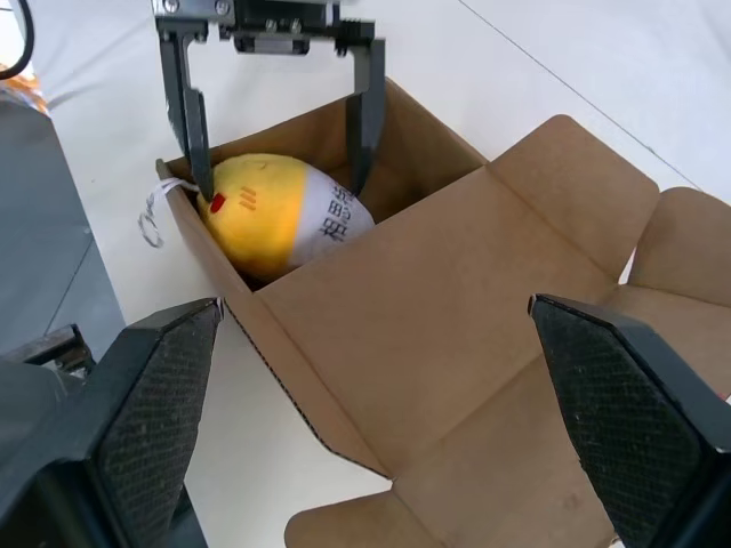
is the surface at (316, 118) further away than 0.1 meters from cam Yes
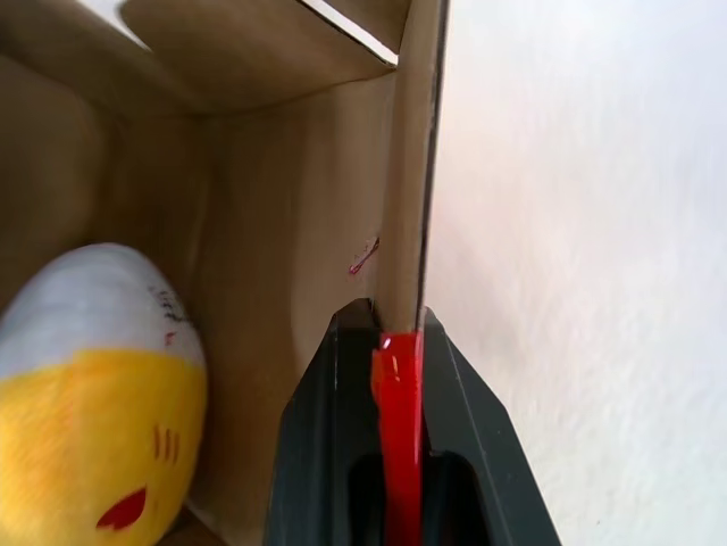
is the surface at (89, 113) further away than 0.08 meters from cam Yes
